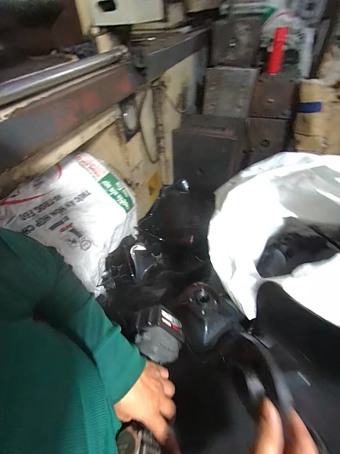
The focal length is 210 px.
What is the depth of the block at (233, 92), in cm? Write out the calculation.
Edges: (204, 92), (252, 92)
True size ≈ 27.6 cm
Size in pixels = 252 - 204 = 48 px
Depth = focal length · true size / size in pixels = 210 · 27.6 / 48 = 120.8 cm
